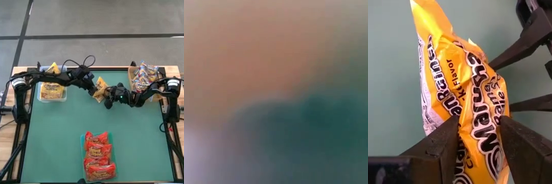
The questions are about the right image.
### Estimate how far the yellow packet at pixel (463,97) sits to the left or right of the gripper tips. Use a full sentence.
The TCP must translate sideways to align with the yellow packet at pixel (463,97), by 1.1 cm left.

